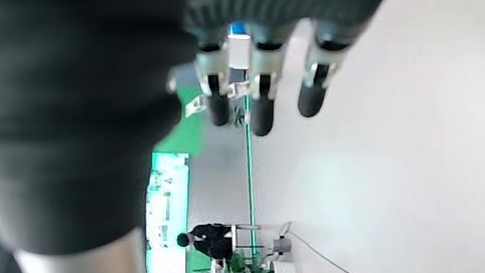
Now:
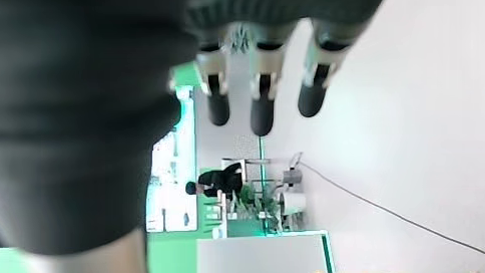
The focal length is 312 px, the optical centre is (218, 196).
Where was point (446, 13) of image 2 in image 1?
[407, 117]
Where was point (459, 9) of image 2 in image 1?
[418, 115]
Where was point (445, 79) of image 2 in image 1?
[411, 172]
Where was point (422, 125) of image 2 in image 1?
[395, 210]
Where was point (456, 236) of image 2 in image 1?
out of view
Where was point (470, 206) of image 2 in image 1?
out of view
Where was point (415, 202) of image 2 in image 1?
out of view
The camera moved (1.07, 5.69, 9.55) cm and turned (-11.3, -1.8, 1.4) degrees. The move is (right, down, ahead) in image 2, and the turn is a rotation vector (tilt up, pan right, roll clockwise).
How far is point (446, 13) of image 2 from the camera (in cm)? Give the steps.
In image 1: (407, 117)
Lens distortion: small
Without the rotation = (407, 117) rotated by (11.3, 1.8, -1.4) degrees = (433, 39)
Parallax in y = 39 - 13 = 26 px
Pixels from centre = 39 - 196 = -157 px
Depth = (focal length * move down - pixels from centre * move ahead) / parallax = (312 * 5.69 - (-157) * 9.55) / 26 = (1775.28 - (-1499.35)) / 26 = 3274.63 / 26 = 125.9 cm
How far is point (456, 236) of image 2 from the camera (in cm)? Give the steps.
In image 1: out of view, so can't triangulate
Depth by eye ≈ 118.5 cm
